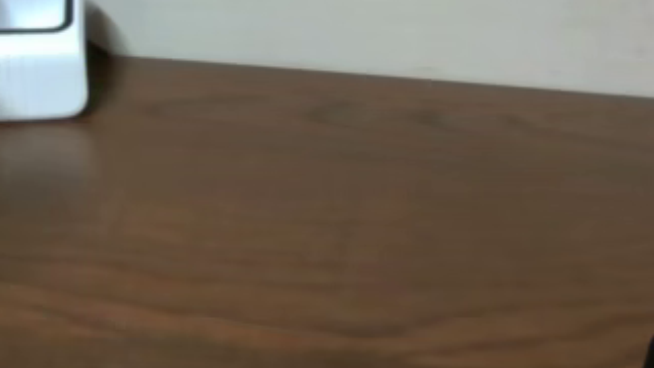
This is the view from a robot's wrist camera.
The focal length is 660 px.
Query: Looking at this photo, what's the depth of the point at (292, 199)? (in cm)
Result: 42.8 cm
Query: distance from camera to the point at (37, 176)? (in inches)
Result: 16.7 in
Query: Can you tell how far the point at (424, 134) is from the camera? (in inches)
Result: 20.5 in
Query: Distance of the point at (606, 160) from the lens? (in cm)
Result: 51.1 cm
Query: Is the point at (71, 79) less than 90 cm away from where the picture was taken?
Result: yes
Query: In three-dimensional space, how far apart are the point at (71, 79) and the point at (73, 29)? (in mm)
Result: 38 mm
